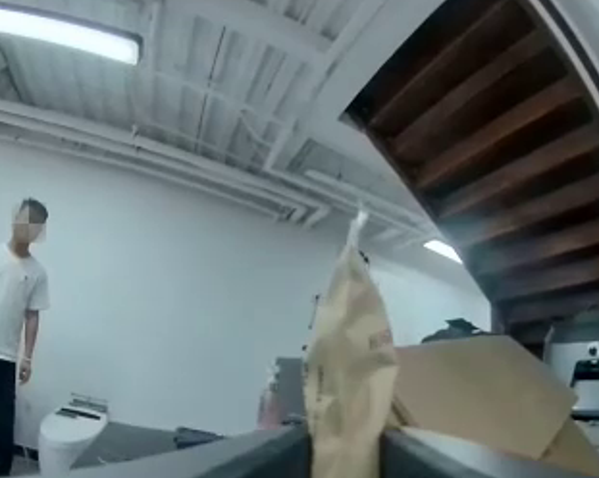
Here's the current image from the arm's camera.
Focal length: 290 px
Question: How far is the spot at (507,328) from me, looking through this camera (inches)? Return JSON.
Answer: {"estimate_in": 78}

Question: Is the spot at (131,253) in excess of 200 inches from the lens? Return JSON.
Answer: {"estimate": false}

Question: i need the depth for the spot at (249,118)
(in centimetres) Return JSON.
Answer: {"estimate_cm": 227}

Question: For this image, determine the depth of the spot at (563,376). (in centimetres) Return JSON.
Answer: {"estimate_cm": 77}

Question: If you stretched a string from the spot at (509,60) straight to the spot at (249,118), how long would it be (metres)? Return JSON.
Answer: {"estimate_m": 1.81}

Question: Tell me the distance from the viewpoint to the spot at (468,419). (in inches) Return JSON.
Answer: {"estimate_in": 12}

